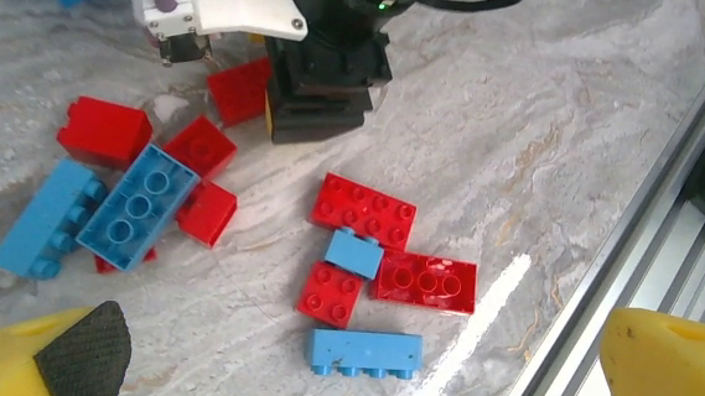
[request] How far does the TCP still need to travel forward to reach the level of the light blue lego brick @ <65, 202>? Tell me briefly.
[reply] Estimated 15.5 centimetres.
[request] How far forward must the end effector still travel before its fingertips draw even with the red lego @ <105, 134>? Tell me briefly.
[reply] Roughly 18.6 centimetres.
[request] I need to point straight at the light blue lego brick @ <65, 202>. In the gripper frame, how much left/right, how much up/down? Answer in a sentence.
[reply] You'd move 16.0 centimetres to the left and 6.6 centimetres down.
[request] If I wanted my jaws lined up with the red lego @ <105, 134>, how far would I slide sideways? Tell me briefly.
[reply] Maybe 14.6 centimetres to the left.
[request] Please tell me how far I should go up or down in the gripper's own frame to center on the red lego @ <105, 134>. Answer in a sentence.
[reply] In the gripper's frame, the vertical correction needed to align with the red lego @ <105, 134> is 3.9 centimetres down.
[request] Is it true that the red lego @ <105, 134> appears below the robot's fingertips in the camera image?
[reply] No.
